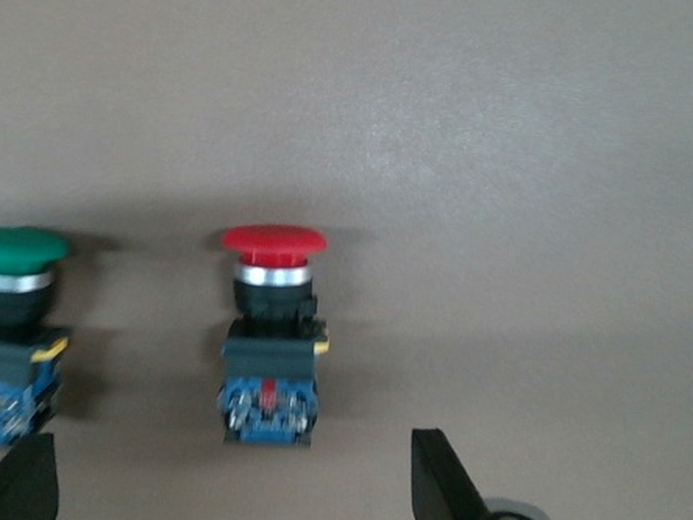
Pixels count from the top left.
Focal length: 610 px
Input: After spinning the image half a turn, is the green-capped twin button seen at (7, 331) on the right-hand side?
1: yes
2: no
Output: 1: yes
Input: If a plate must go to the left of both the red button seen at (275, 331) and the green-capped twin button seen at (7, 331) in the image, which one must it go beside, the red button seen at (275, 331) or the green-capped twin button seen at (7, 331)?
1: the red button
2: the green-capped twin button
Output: 2: the green-capped twin button
